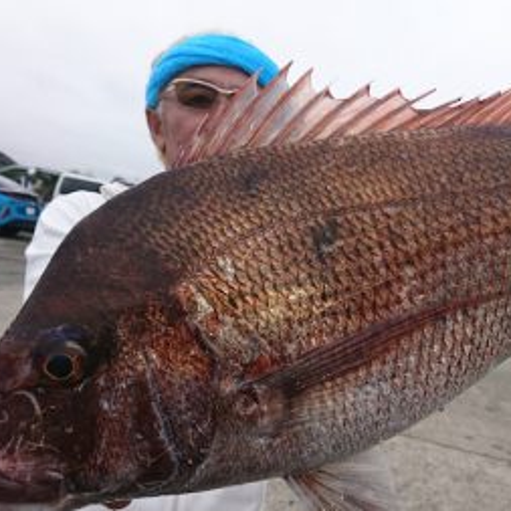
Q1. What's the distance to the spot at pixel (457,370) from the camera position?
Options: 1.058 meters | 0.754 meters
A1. 0.754 meters

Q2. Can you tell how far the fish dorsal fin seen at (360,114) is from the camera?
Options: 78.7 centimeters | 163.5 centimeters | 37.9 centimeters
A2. 78.7 centimeters

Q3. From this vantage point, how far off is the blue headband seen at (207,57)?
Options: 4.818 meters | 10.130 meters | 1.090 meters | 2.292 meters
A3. 1.090 meters

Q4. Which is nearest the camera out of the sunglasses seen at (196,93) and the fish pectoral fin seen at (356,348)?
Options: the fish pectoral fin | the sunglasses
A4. the fish pectoral fin

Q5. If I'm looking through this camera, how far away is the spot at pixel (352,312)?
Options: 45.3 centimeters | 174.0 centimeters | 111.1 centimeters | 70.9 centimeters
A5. 70.9 centimeters

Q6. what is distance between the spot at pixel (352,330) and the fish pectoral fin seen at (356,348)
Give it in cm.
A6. 1.6 centimeters

